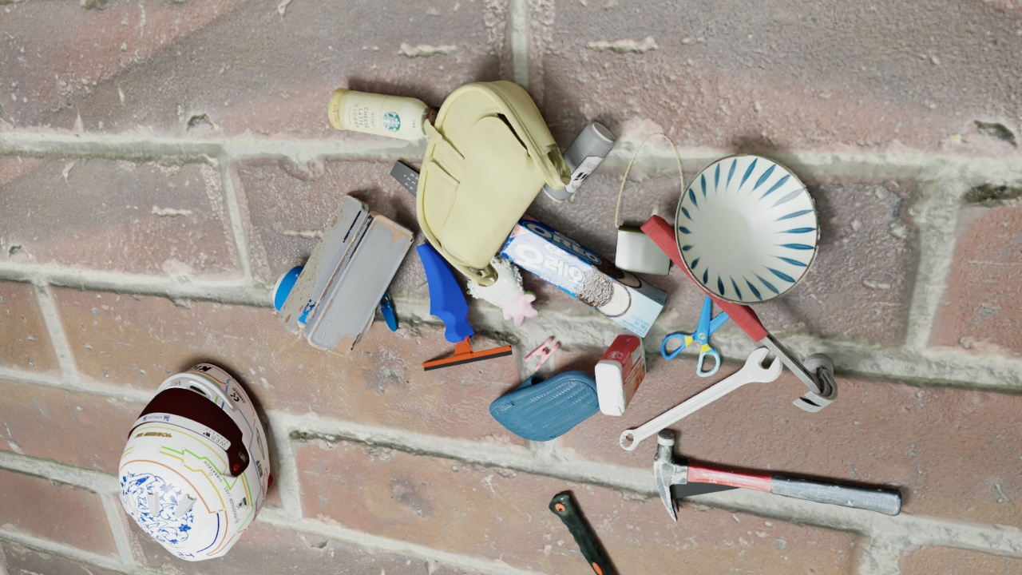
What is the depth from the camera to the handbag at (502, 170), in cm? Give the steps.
Edge pixels: (533, 99), (427, 239)
True span across the view: about 22.6 cm
Span in pixels = sqrt((533 - 427)^2 + (239 - 99)^2) = 176 px
Focal length: about 730 px
Distance from the camera = focal length * true span / span in pixels = 730 * 22.6 / 176 = 93.7 cm
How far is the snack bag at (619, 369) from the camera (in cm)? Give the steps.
Edge pixels: (640, 338), (599, 410)
True span across the view: about 11.2 cm
Span in pixels = sqrt((640 - 599)^2 + (410 - 338)^2) = 83 px
Distance from the camera = focal length * true span / span in pixels = 730 * 11.2 / 83 = 98.5 cm
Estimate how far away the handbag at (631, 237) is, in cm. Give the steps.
Edge pixels: (659, 133), (637, 272)
True span across the view: about 18.2 cm
Span in pixels = sqrt((659 - 637)^2 + (272 - 133)^2) = 141 px
Distance from the camera = focal length * true span / span in pixels = 730 * 18.2 / 141 = 94.2 cm
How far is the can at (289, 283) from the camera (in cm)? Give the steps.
Edge pixels: (279, 276), (357, 340)
True span across the view: about 15.7 cm
Span in pixels = sqrt((357 - 279)^2 + (340 - 276)^2) = 101 px
Distance from the camera = focal length * true span / span in pixels = 730 * 15.7 / 101 = 113.5 cm
